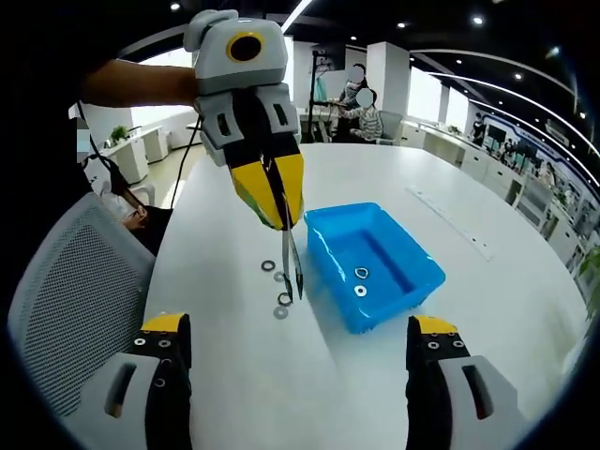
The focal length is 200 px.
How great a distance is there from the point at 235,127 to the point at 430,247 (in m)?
0.340

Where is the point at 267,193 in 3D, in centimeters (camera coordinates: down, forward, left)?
(-2.3, 12.3, 2.1)

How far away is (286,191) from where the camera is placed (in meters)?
0.127

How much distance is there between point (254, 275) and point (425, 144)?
3243mm

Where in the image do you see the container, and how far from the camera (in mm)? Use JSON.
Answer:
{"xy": [412, 282], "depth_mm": 225}

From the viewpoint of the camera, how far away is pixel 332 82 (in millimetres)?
3001

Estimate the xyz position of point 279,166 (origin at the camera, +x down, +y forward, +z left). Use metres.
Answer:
(-0.042, 0.129, 0.014)

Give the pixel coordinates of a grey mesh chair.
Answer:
(66,300)

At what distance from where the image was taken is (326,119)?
199.5 cm

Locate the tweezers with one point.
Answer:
[287, 256]

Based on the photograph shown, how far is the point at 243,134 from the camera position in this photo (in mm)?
128

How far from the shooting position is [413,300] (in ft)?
0.531

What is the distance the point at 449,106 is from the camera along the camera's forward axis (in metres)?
3.658

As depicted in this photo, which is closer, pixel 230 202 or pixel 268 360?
pixel 268 360

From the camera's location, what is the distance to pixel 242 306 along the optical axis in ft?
0.685

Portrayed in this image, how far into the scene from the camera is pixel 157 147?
9.548ft

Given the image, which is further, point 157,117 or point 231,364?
point 157,117

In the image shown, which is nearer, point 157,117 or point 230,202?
point 230,202

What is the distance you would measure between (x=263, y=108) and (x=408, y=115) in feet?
17.063

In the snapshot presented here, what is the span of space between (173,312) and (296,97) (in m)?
4.445
